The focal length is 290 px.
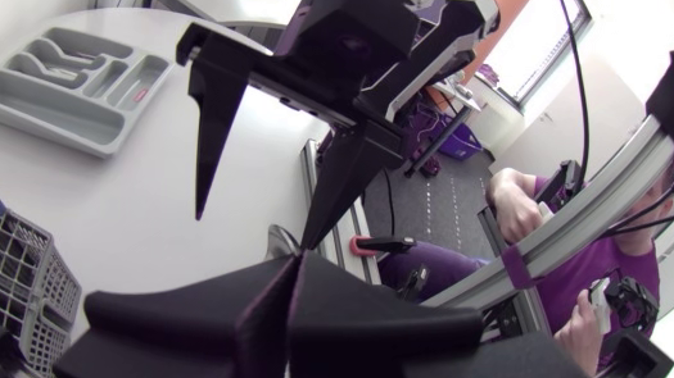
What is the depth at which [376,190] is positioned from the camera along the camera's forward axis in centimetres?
192.9

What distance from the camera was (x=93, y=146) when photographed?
28.6 centimetres

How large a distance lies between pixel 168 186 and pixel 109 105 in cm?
17.1

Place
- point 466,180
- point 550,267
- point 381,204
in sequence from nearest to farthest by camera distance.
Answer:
point 550,267 < point 381,204 < point 466,180

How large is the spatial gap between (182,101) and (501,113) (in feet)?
11.607

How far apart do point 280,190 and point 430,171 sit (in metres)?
2.094

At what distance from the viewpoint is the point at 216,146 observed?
0.134 metres

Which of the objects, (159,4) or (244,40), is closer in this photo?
(244,40)

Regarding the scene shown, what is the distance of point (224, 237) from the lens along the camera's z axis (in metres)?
0.361

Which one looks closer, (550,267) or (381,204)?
(550,267)

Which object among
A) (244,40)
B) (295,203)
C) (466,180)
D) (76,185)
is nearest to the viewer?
(76,185)

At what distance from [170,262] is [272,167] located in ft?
0.798

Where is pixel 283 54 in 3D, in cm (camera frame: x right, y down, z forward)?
(-2.9, -7.6, 14.9)

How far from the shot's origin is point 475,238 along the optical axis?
2.178 metres

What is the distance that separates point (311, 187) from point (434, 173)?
6.919 ft

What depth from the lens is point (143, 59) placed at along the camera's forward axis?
1.427 feet

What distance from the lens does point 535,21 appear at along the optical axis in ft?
7.707

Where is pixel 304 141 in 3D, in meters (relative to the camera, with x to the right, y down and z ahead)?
(-0.064, -0.095, 0.574)

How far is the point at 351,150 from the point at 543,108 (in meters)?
3.750

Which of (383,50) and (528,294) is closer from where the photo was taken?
(383,50)

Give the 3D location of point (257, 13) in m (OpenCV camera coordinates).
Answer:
(-0.301, -0.688, 0.957)

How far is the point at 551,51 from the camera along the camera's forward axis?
8.484 ft

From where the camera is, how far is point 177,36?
60.5 centimetres
